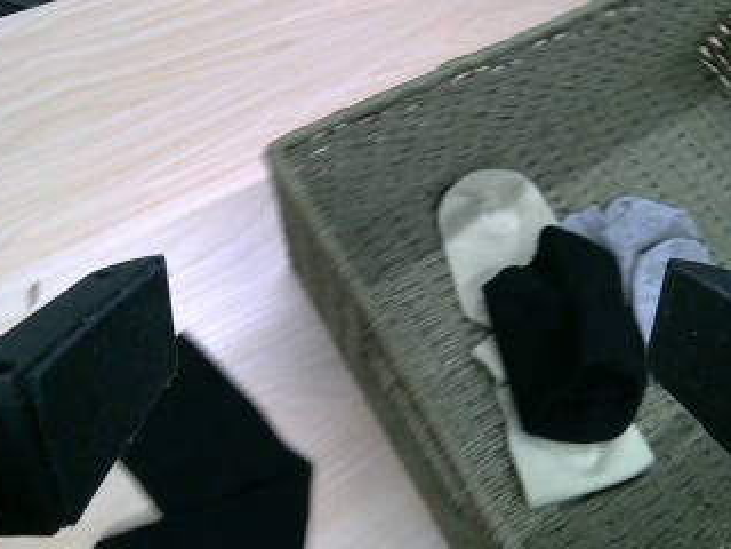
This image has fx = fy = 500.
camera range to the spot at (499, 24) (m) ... 0.409
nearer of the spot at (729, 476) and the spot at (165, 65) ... spot at (729, 476)
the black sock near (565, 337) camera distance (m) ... 0.256
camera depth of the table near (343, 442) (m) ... 0.286
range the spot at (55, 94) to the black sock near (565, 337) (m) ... 0.373
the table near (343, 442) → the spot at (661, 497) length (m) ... 0.188
